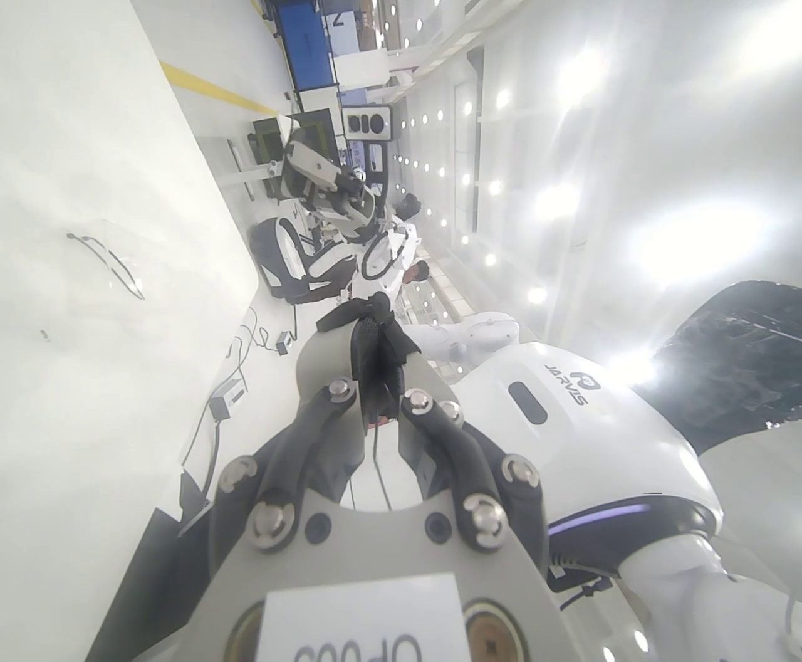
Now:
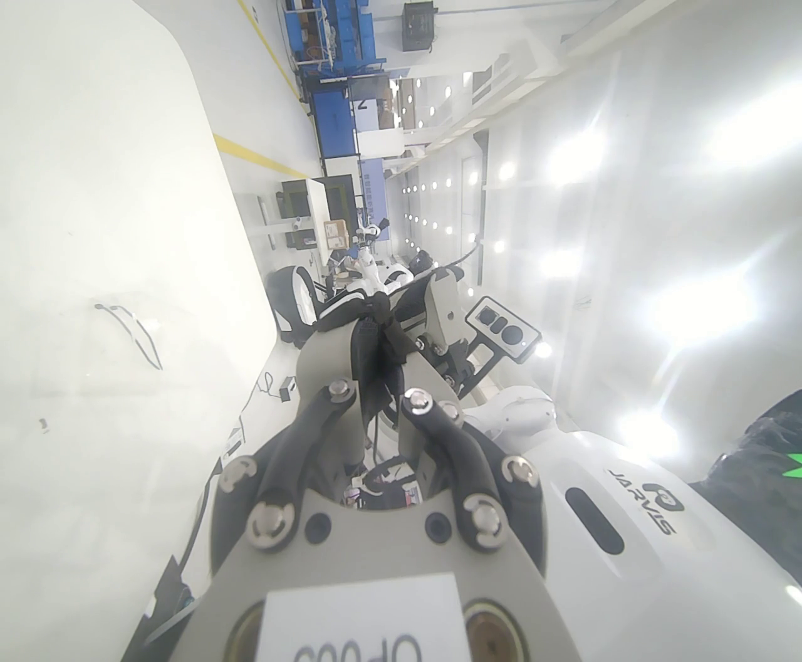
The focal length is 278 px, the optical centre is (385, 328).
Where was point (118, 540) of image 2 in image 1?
[129, 433]
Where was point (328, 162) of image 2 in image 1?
[304, 95]
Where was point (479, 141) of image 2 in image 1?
[473, 62]
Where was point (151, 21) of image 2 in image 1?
out of view
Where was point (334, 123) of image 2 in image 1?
[306, 46]
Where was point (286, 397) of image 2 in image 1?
[283, 351]
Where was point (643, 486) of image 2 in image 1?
[571, 375]
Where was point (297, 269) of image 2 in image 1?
[280, 221]
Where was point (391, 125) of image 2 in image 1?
[373, 46]
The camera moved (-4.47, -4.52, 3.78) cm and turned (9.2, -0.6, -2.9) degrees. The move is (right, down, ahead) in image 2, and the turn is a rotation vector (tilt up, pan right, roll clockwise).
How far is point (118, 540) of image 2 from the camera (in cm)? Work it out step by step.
Same point in image 1: (129, 433)
Lens distortion: small
Without the rotation = (129, 433) rotated by (-9.2, 0.6, 2.9) degrees = (109, 472)
Shift in y = 472 - 540 = -68 px
Pixels from centre = 472 - 328 = 144 px
Depth = (focal length · move down - pixels from centre · move ahead) / shift = (278 · (-4.52) - 144 · 3.78) / (-68) = (-1256.56 - 544.32) / (-68) = -1800.88 / (-68) = 26.5 cm
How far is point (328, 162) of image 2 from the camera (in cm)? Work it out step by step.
Same point in image 1: (304, 95)
Lens distortion: small
Without the rotation = (304, 95) rotated by (-9.2, 0.6, 2.9) degrees = (325, 160)
Shift in x = 325 - 328 = -3 px, too small to triangulate
Estimated depth ≈ 591.2 cm
